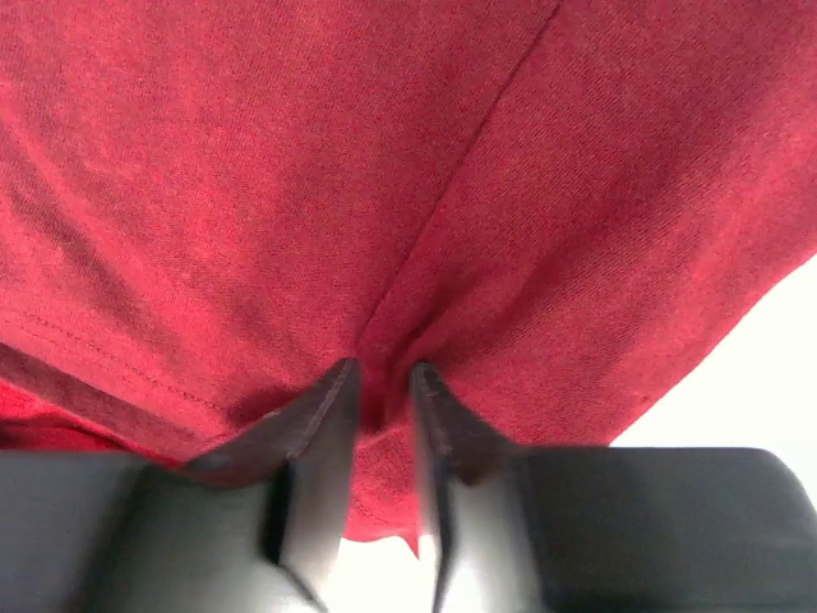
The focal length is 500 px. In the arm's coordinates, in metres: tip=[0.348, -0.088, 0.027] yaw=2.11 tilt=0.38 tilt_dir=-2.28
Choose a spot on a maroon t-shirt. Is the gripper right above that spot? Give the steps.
Maroon t-shirt: pixel (543, 197)
Going straight down, the gripper lands at: (385, 367)
Offset right in the picture ≈ 0.040 m
Offset up in the picture ≈ 0.053 m
Picture right, in the arm's axes = (cos(yaw), sin(yaw)) = (cos(2.11), sin(2.11)) = (-0.513, 0.858)
Picture up, in the arm's axes = (-sin(yaw), cos(yaw)) = (-0.858, -0.513)
Move = offset right × picture right + offset up × picture up = 0.040 × (-0.513, 0.858) + 0.053 × (-0.858, -0.513) = (-0.066, 0.007) m
Target = tip + move = (0.348, -0.088) + (-0.066, 0.007) = (0.282, -0.081) m
Length of the move = √((-0.066)² + 0.007²) = 0.066 m
Lined up (within 0.02 m)? 0.066 ≥ 0.02, so no
